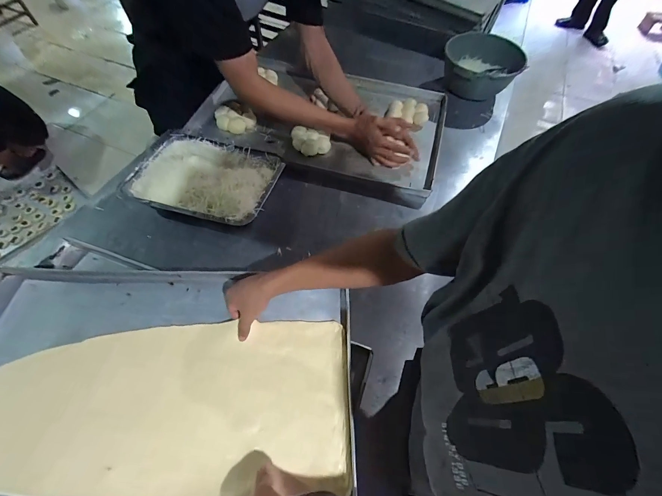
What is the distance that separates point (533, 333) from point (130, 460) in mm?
572

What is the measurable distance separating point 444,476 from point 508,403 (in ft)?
0.39

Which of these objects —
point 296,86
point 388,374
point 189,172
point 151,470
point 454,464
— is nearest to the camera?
point 454,464

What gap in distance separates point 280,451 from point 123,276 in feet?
1.48

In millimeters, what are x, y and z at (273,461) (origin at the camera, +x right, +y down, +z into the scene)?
(-89, 328, 462)

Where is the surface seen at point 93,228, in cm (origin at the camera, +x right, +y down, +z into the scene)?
(-55.8, -4.5, 70.7)

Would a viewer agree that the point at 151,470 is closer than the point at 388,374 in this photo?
Yes

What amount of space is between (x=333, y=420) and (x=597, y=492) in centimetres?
38.4

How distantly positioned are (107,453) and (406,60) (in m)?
1.39

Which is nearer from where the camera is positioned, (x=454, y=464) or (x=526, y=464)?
(x=526, y=464)

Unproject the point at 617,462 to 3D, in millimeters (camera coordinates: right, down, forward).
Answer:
(167, 125, 175)

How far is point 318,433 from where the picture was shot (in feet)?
1.61

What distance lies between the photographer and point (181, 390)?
1.686 ft

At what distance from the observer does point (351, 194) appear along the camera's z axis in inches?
30.01

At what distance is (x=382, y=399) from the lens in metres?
0.54

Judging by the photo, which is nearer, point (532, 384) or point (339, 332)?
point (532, 384)

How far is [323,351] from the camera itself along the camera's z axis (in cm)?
55.4

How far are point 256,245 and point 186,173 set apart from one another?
0.23 m

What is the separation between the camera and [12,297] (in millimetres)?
581

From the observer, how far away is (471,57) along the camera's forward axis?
100.2cm

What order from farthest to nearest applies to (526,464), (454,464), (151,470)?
1. (151,470)
2. (454,464)
3. (526,464)

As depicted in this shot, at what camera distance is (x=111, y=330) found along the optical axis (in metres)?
0.58

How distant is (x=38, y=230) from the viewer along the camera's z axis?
1667 millimetres
